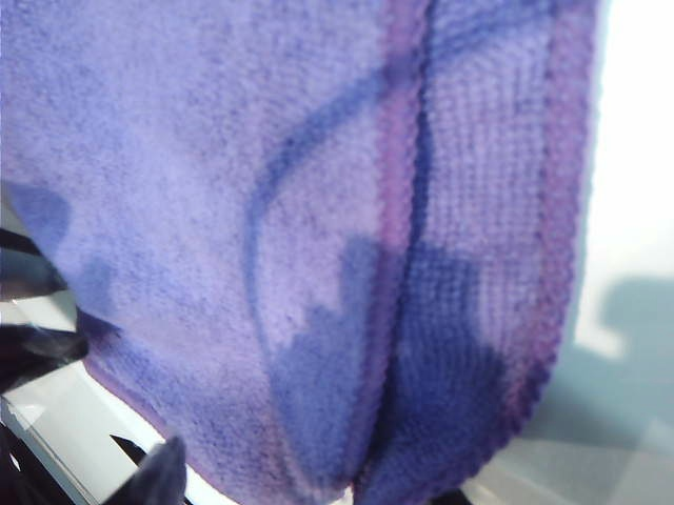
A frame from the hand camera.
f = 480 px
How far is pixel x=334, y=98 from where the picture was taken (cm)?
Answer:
It's roughly 7.5 cm from the lens.
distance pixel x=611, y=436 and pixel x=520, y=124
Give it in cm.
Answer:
Estimated: 5.5 cm.
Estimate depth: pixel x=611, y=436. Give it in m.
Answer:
Maybe 0.081 m.
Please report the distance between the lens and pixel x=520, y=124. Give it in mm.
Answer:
It's about 66 mm away.
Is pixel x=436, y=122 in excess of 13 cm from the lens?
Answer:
no
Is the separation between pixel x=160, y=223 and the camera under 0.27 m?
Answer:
yes
